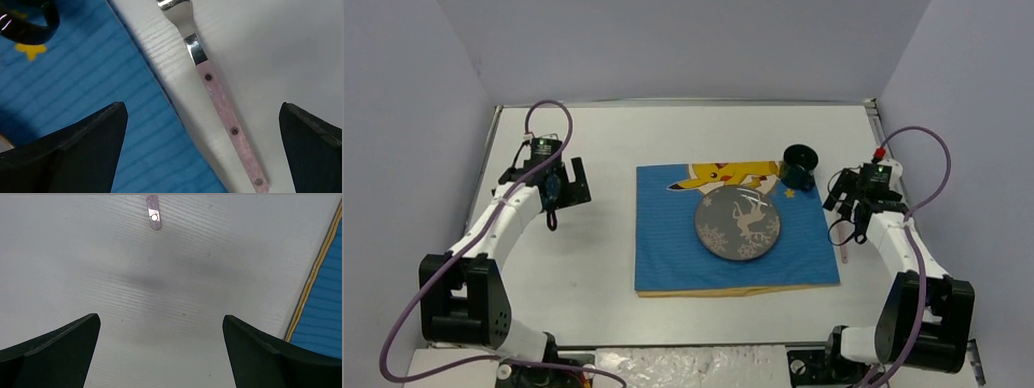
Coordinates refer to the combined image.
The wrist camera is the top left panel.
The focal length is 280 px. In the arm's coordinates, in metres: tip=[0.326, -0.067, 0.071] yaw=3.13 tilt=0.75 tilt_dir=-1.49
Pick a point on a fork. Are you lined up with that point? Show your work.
Fork: at (189, 41)
Where the gripper would land, going straight down: (210, 87)
Gap right in the picture ≈ -0.015 m
Gap up in the picture ≈ 0.034 m
Picture right, in the arm's axes = (cos(yaw), sin(yaw)) = (cos(3.13), sin(3.13)) = (-1.000, 0.012)
Picture up, in the arm's axes = (-sin(yaw), cos(yaw)) = (-0.012, -1.000)
Move = gap right × picture right + gap up × picture up = -0.015 × (-1.000, 0.012) + 0.034 × (-0.012, -1.000) = (0.015, -0.034) m
Goal = tip + move = (0.326, -0.067) + (0.015, -0.034) = (0.341, -0.101) m
Length of the move = √(0.015² + (-0.034)²) = 0.037 m
Lined up (within 0.02 m)? 0.037 ≥ 0.02, so no
